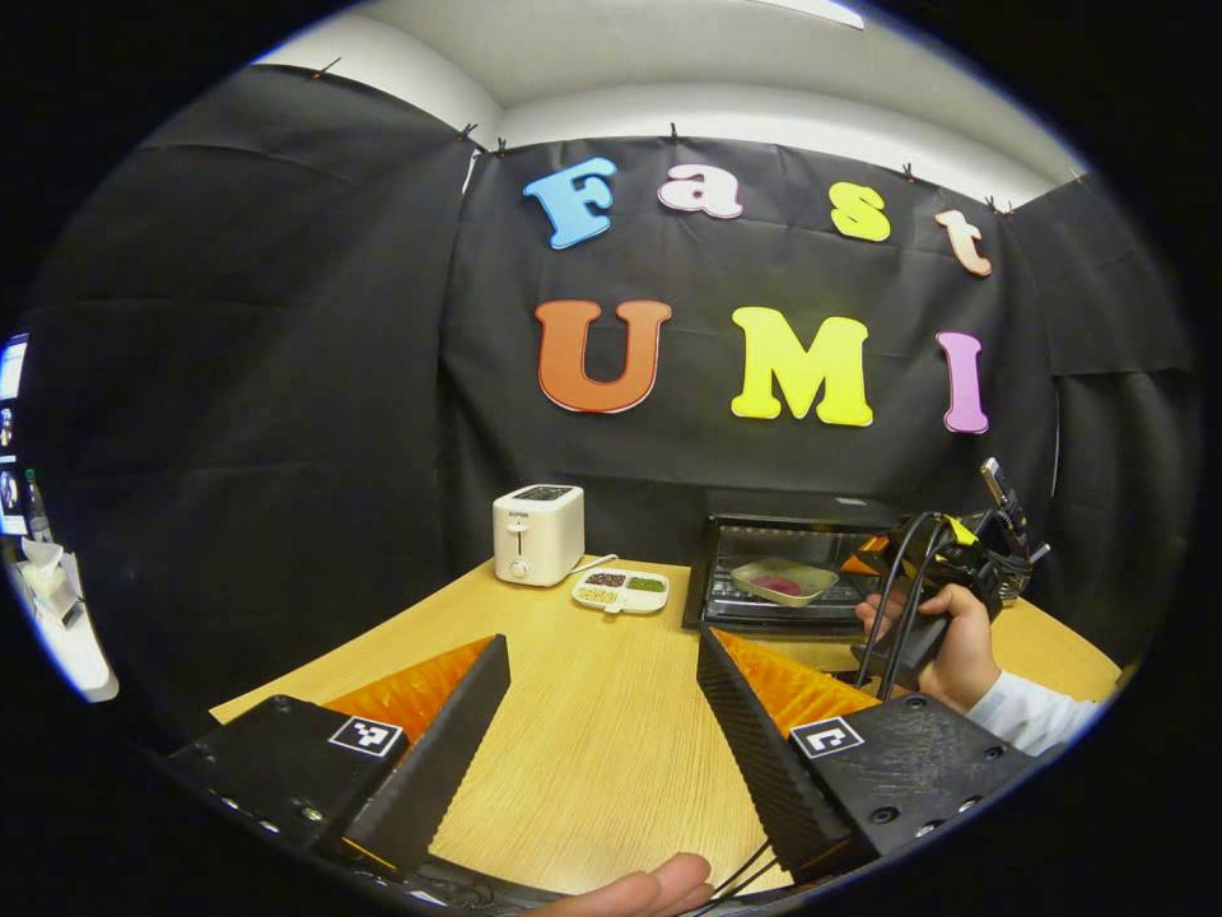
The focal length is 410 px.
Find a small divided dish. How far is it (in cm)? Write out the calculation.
Pixel: (612, 590)
Endpoints: (573, 587), (667, 596)
Size in the image = √((667 - 573)² + (596 - 587)²) = 94 px
True size ≈ 14.8 cm
Distance from the camera = focal length · true size / size in the image = 410 · 14.8 / 94 = 64.6 cm
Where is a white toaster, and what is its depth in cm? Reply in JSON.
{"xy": [533, 513], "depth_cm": 61.5}
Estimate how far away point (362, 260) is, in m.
0.60
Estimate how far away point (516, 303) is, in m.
0.87
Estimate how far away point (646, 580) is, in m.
0.66
